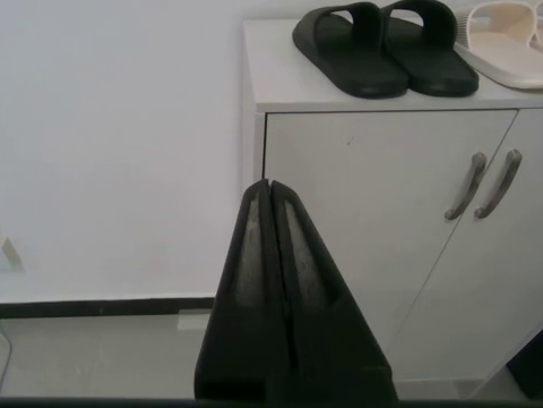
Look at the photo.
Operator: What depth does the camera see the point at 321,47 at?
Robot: 42.8 centimetres
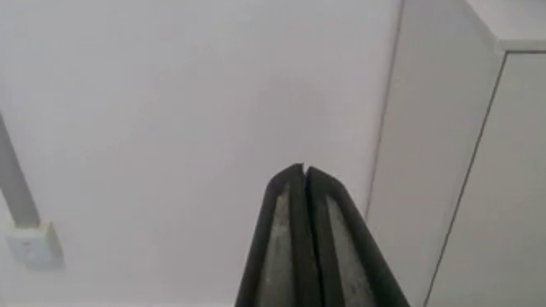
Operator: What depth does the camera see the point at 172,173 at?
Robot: 87.2 centimetres
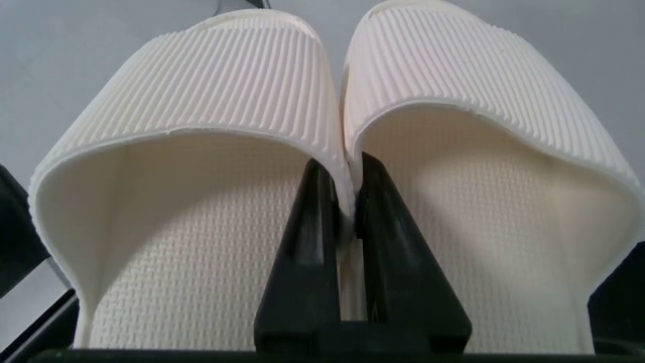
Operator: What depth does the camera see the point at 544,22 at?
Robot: 34.4 centimetres
